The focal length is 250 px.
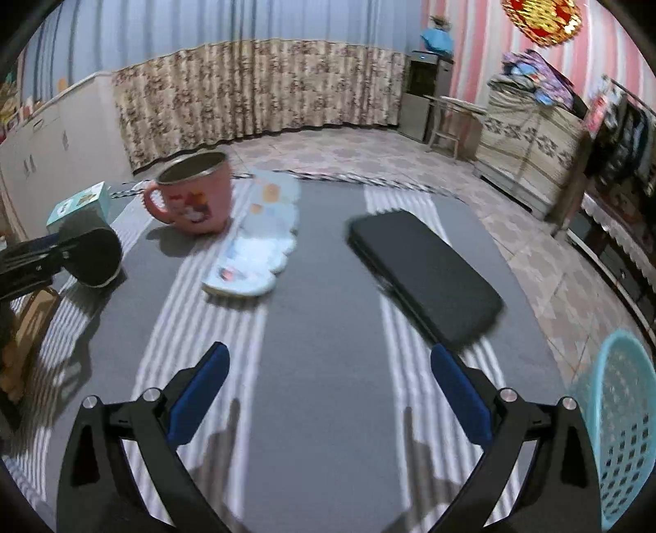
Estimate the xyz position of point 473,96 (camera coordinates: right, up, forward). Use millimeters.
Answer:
(1424, 1704, 1757)

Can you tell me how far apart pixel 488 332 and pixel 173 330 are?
0.806 ft

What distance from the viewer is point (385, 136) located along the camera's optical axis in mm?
2285

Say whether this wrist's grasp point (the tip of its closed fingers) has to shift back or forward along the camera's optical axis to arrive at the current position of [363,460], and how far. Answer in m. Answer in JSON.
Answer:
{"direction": "back", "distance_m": 0.020}

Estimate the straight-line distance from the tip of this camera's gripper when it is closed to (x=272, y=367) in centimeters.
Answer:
4.9

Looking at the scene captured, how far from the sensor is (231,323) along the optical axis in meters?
0.169

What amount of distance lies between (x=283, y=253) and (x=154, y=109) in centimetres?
216.8

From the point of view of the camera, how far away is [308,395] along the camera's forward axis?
0.452ft

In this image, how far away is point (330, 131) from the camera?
2254 millimetres

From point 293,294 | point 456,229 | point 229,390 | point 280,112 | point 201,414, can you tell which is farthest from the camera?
point 280,112

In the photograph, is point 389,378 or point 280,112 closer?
point 389,378

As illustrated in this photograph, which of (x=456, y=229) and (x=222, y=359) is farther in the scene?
(x=456, y=229)

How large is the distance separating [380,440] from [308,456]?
41 mm

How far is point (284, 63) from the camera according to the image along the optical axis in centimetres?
163.8

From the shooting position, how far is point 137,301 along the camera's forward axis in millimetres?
171

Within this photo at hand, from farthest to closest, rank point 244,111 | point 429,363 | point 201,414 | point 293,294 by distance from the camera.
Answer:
point 244,111, point 293,294, point 429,363, point 201,414

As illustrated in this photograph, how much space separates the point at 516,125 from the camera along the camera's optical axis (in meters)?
1.216

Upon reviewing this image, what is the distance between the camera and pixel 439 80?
179.7 cm

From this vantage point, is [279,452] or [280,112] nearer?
[279,452]

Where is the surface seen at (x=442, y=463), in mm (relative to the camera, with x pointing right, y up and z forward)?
(66, -114, 104)

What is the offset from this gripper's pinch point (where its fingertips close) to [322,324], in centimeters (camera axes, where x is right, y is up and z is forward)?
(-0.6, -0.3, 4.6)

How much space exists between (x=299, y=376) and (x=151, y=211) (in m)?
0.230

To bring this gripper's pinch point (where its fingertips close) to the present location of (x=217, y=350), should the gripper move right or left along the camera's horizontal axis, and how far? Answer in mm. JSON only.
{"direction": "left", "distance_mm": 49}

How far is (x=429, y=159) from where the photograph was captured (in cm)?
187.4

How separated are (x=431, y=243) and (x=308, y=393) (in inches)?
6.61

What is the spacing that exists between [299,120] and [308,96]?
255 mm

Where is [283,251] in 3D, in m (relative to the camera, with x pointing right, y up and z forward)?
(-0.040, 0.016, 0.222)
